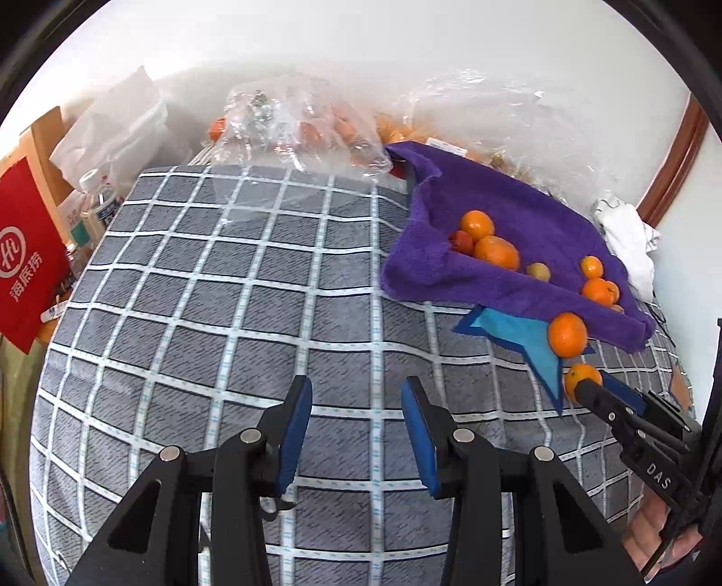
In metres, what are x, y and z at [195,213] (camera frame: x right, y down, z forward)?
(-0.140, -0.086, 0.200)

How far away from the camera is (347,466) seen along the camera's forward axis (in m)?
0.12

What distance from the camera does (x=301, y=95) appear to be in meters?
0.24

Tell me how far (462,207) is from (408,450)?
253mm

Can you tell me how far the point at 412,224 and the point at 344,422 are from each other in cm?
12.2

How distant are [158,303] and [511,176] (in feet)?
1.47

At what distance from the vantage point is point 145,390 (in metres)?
0.12

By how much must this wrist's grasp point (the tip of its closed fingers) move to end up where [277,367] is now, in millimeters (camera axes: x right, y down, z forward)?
(-43, -5, 14)

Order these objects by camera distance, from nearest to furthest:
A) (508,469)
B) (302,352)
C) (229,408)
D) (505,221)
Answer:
(508,469) < (229,408) < (302,352) < (505,221)

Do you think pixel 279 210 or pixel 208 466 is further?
pixel 279 210

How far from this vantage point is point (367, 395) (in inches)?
5.64

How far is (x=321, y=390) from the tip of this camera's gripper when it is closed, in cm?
2.3

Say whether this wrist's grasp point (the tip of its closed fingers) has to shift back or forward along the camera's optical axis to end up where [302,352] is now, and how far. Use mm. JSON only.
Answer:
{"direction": "forward", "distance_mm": 22}

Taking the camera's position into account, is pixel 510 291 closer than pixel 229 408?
No

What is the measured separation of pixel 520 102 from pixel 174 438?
0.58 m

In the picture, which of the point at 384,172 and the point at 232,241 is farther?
the point at 384,172

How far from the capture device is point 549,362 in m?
0.18

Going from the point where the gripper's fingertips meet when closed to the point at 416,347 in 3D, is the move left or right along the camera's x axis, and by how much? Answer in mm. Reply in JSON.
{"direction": "right", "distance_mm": 37}

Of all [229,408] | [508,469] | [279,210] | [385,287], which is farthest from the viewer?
[279,210]

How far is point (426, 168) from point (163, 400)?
11.19 inches

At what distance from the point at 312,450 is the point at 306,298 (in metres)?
0.09

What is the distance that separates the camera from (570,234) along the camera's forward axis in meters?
0.32

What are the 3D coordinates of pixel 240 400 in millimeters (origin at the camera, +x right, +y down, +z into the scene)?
(-60, 46, 130)

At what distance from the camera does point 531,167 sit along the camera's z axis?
0.33m

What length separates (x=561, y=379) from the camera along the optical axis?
17.7cm

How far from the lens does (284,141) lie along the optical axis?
9.32 inches

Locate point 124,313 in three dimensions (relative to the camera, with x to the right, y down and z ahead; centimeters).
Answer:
(-15.5, 0.0, 13.7)
